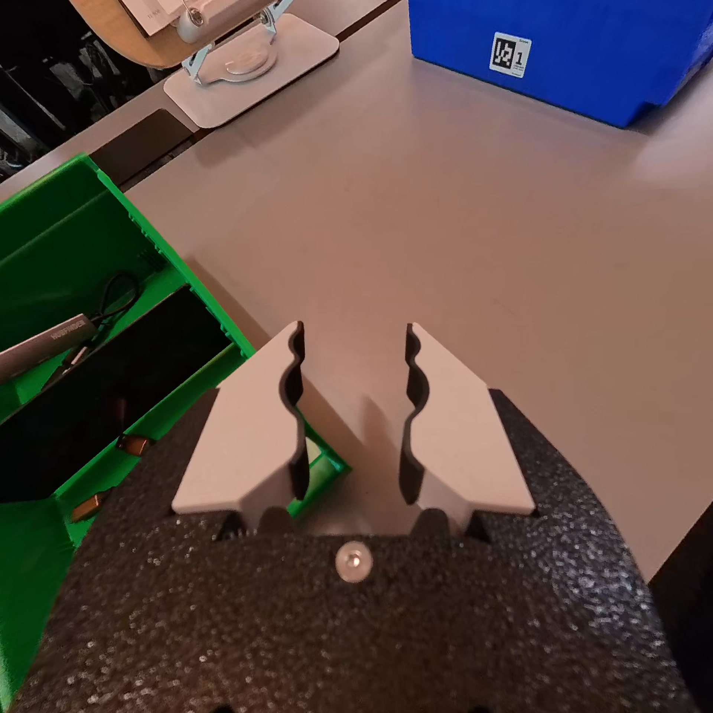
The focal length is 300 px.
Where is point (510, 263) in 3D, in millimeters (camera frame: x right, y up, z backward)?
(130, 78, -252)

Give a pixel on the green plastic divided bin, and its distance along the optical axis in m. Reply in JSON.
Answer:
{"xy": [116, 239], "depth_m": 0.268}

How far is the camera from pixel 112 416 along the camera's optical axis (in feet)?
0.734

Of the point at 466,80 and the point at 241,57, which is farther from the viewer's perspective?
the point at 241,57

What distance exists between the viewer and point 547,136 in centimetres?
29.6

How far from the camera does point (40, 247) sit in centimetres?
23.9

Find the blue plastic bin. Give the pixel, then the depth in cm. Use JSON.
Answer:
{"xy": [578, 69], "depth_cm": 27.3}

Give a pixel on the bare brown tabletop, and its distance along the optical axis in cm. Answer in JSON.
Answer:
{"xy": [424, 231], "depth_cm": 27.8}

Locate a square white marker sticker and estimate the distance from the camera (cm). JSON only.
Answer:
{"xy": [509, 56], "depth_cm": 30.4}

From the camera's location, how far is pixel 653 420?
19.5 centimetres

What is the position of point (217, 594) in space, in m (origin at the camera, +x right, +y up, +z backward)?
(-0.021, -0.037, -0.046)

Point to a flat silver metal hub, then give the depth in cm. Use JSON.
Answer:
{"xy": [42, 343], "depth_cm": 24.9}

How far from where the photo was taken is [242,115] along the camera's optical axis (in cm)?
38.6

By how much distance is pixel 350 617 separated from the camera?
0.144ft

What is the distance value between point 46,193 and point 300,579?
1.058 ft

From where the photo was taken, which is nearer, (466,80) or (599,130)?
(599,130)

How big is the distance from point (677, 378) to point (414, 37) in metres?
0.449

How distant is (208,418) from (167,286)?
274 mm

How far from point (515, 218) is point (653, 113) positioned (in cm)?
18.0

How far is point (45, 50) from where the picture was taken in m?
1.245

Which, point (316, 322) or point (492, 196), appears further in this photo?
point (492, 196)

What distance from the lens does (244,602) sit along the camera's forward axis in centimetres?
4.5
